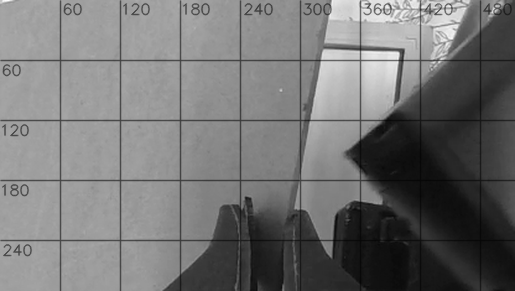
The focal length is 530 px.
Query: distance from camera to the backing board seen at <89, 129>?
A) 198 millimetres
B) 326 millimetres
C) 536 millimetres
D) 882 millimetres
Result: A) 198 millimetres
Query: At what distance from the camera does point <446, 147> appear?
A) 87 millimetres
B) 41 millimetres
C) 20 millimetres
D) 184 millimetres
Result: A) 87 millimetres
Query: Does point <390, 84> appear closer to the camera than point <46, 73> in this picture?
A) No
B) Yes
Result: A) No
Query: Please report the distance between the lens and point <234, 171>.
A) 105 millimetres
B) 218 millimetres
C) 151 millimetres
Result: C) 151 millimetres
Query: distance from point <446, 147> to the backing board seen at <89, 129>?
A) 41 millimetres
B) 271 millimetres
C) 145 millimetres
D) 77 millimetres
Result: C) 145 millimetres
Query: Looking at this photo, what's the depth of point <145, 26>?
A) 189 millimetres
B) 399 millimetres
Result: A) 189 millimetres
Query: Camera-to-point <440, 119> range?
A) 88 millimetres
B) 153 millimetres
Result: A) 88 millimetres
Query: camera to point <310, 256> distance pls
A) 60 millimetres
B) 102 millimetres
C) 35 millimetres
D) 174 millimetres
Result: B) 102 millimetres
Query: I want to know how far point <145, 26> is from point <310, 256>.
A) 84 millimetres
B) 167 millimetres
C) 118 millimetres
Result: C) 118 millimetres
